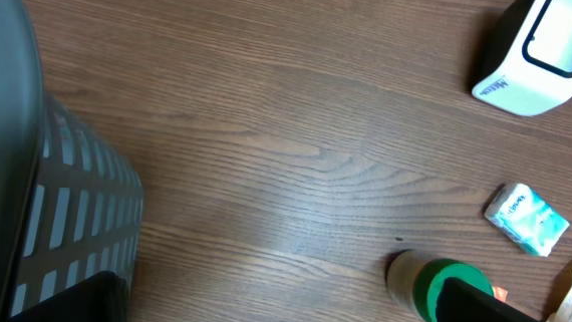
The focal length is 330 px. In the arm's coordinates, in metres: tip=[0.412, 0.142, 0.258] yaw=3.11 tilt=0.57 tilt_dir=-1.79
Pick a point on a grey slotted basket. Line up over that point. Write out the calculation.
Grey slotted basket: at (101, 246)
Spot straight below the gripper: (250, 232)
Gap right in the picture ≈ -0.099 m
Gap up in the picture ≈ 0.000 m
Picture right, in the arm's axes = (cos(yaw), sin(yaw)) = (cos(3.11), sin(3.11)) = (-1.000, 0.032)
Picture up, in the arm's axes = (-sin(yaw), cos(yaw)) = (-0.032, -1.000)
Move = gap right · picture right + gap up · picture up = -0.099 · (-1.000, 0.032) + 0.000 · (-0.032, -1.000) = (0.099, -0.003) m
New position = tip + move = (0.412, 0.142) + (0.099, -0.003) = (0.511, 0.139) m
Length of the move = √(0.099² + (-0.003)²) = 0.099 m
Lined up to begin with (within 0.02 m)? 0.099 ≥ 0.02, so no
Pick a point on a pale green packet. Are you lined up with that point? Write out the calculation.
Pale green packet: at (518, 211)
Spot straight below the gripper: (250, 232)
Gap right in the picture ≈ 0.299 m
Gap up in the picture ≈ 0.025 m
Picture right, in the arm's axes = (cos(yaw), sin(yaw)) = (cos(3.11), sin(3.11)) = (-1.000, 0.032)
Picture up, in the arm's axes = (-sin(yaw), cos(yaw)) = (-0.032, -1.000)
Move = gap right · picture right + gap up · picture up = 0.299 · (-1.000, 0.032) + 0.025 · (-0.032, -1.000) = (-0.300, -0.015) m
New position = tip + move = (0.412, 0.142) + (-0.300, -0.015) = (0.112, 0.127) m
Length of the move = √((-0.300)² + (-0.015)²) = 0.300 m
Lined up (within 0.02 m)? 0.300 ≥ 0.02, so no
